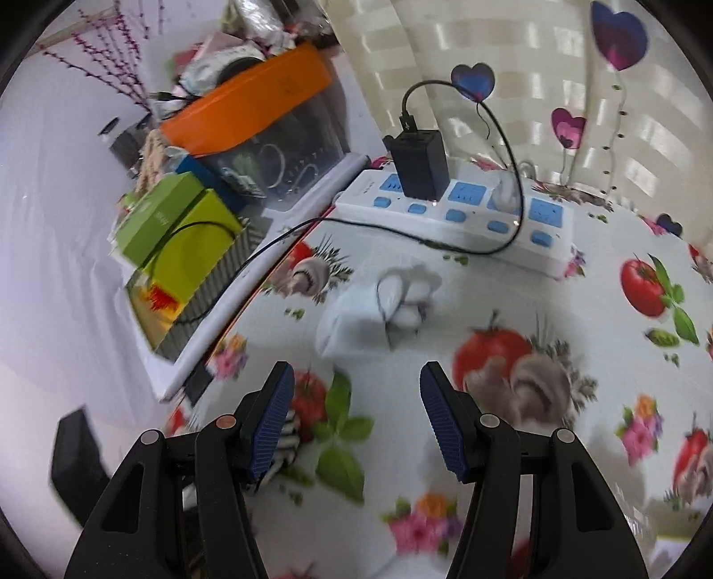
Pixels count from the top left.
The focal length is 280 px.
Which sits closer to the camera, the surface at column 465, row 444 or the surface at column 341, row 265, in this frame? the surface at column 465, row 444
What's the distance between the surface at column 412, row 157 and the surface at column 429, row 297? 125mm
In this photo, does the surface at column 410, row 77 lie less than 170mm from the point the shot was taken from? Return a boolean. false
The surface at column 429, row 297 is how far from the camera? 228mm
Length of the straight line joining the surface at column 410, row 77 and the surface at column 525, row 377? 336mm
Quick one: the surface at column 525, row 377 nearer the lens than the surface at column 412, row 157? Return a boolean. true
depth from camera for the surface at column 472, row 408 82mm
